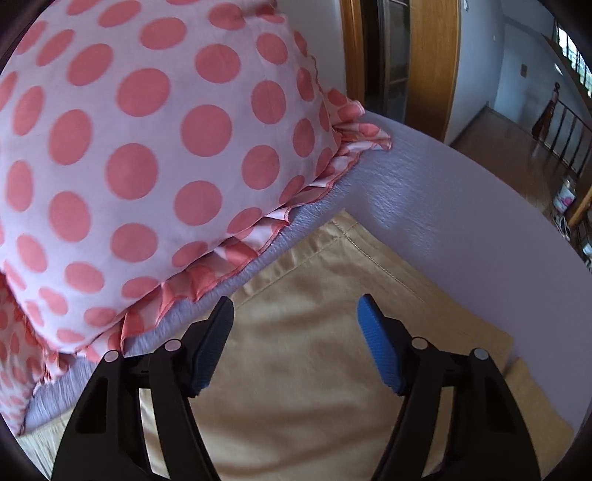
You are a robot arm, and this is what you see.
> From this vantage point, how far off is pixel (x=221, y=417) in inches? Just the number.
4.0
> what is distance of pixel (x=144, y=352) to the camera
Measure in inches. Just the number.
5.2
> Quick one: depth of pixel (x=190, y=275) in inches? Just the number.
6.2
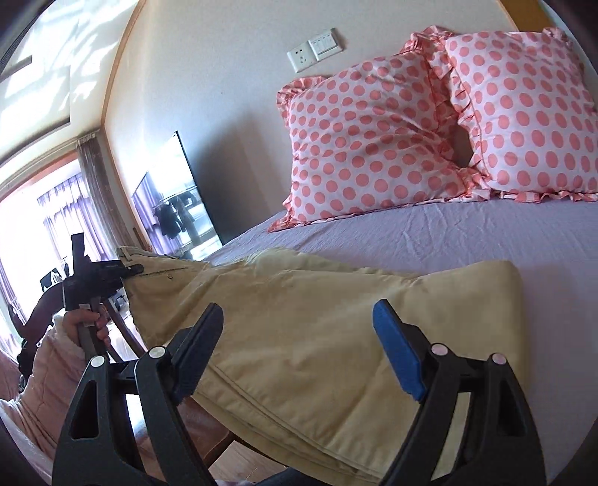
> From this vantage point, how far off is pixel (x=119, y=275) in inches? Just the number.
12.4
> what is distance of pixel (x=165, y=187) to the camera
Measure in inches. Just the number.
42.6
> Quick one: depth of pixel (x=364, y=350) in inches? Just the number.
6.8
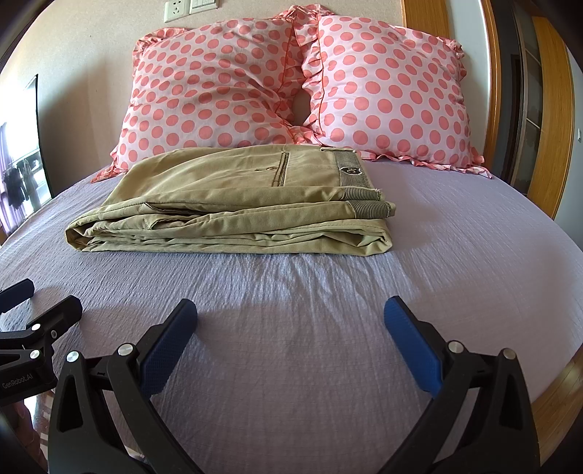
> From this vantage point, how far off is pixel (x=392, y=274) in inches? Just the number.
5.5
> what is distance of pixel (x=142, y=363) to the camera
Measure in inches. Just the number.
2.2
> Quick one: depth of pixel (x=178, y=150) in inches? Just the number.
11.8
